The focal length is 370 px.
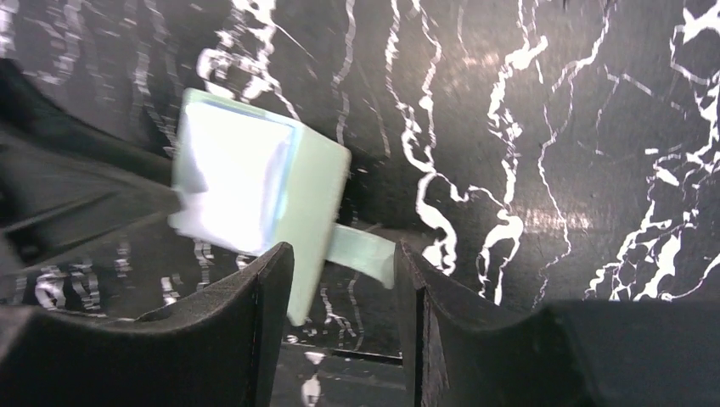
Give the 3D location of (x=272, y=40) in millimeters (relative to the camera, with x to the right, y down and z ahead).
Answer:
(-57, -108, 236)

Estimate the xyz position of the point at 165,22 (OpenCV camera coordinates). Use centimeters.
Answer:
(-13.5, -12.8, 25.1)

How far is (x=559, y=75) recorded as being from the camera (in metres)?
0.202

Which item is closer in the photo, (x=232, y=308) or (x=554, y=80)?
(x=232, y=308)

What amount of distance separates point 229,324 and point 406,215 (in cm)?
17.5

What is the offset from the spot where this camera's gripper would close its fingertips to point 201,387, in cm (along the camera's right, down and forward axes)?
(-2.0, 1.4, -8.6)

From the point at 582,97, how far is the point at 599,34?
33 millimetres

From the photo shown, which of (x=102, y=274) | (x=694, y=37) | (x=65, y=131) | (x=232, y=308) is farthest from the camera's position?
(x=102, y=274)

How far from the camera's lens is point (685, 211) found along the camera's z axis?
7.93 inches

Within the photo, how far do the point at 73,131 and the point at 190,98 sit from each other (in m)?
0.073

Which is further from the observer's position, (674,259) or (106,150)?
(106,150)

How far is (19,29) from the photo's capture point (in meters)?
0.282

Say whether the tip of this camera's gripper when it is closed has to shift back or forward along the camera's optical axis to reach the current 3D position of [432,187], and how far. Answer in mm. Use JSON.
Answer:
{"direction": "forward", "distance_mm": 83}

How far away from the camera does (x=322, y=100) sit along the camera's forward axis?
9.32 inches

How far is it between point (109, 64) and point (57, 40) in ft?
0.159

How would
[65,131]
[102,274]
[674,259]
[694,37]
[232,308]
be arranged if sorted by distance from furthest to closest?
[102,274] > [65,131] > [674,259] > [694,37] > [232,308]

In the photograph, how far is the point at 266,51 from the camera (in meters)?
0.239

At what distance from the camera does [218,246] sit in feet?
0.921

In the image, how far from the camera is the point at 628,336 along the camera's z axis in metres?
0.032

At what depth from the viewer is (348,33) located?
0.224 m

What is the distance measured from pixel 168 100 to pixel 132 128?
40 mm

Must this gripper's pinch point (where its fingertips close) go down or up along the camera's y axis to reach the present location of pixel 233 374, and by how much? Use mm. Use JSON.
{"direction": "down", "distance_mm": 18}

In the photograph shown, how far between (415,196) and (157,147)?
0.196 m

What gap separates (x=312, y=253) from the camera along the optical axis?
231 mm

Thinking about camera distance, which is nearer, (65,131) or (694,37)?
(694,37)

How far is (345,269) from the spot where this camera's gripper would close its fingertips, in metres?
0.112

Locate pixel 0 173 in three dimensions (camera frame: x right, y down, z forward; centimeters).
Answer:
(-16.7, -1.6, 16.9)
